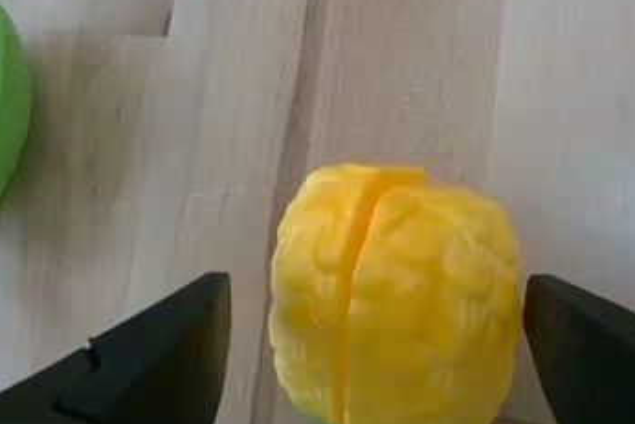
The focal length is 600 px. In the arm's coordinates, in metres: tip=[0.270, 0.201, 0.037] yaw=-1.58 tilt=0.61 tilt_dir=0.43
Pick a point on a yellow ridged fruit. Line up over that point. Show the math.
Yellow ridged fruit: at (397, 259)
Going straight down, the gripper lands at: (381, 297)
Gap right in the picture: about 0.005 m
Gap up in the picture: about 0.005 m
Picture right, in the arm's axes = (cos(yaw), sin(yaw)) = (cos(-1.58), sin(-1.58)) = (-0.009, -1.000)
Picture up, in the arm's axes = (-sin(yaw), cos(yaw)) = (1.000, -0.009)
Move = gap right * picture right + gap up * picture up = 0.005 * (-0.009, -1.000) + 0.005 * (1.000, -0.009) = (0.005, -0.005) m
New position = tip + move = (0.270, 0.201) + (0.005, -0.005) = (0.275, 0.196) m
Length of the move = sqrt(0.005^2 + (-0.005)^2) = 0.007 m
Lined up before the move (within 0.02 m)? 0.007 < 0.02, so yes
